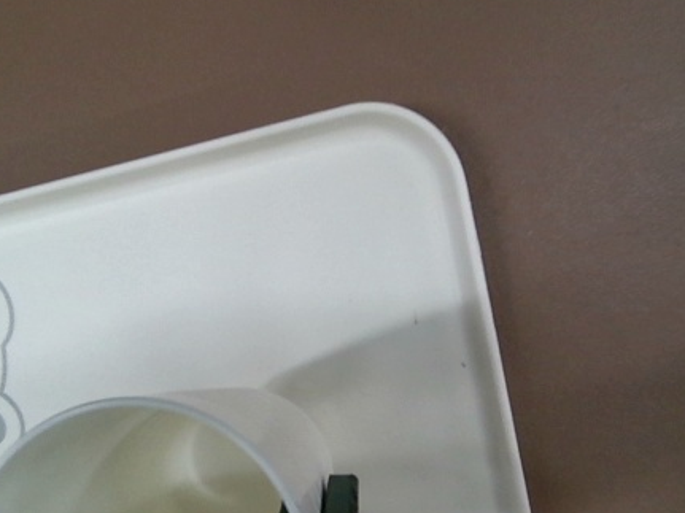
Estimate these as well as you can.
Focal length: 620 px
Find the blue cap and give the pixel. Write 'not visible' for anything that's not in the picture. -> not visible
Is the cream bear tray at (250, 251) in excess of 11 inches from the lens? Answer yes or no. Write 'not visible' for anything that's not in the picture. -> No.
